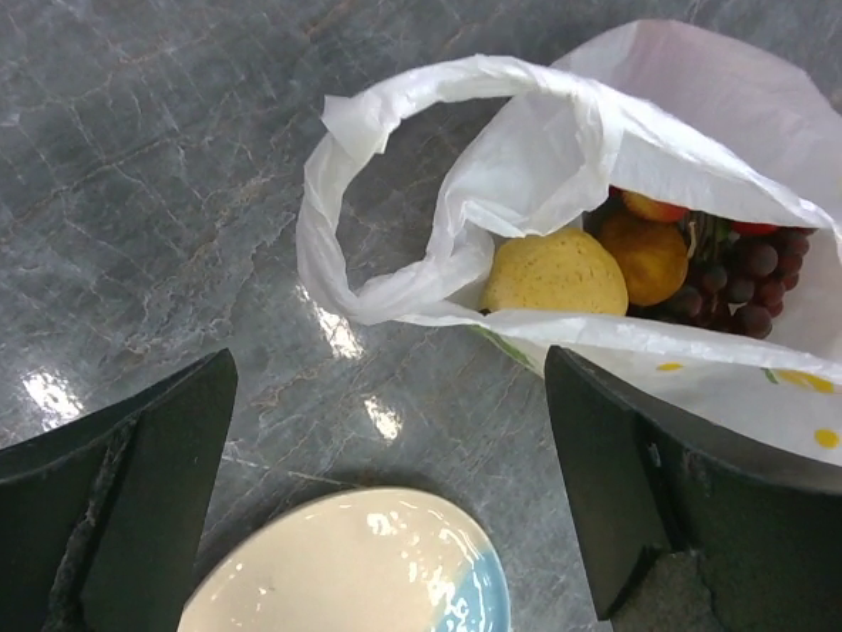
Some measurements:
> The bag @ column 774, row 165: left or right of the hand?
Right, as far as I can tell.
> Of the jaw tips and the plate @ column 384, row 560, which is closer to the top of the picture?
The jaw tips are closer to the top edge than the plate @ column 384, row 560.
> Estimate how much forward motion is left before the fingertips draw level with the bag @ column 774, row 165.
Something like 14.4 cm.
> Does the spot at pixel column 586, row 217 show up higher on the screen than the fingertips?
Yes.
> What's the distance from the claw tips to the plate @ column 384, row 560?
20.2 cm, roughly.
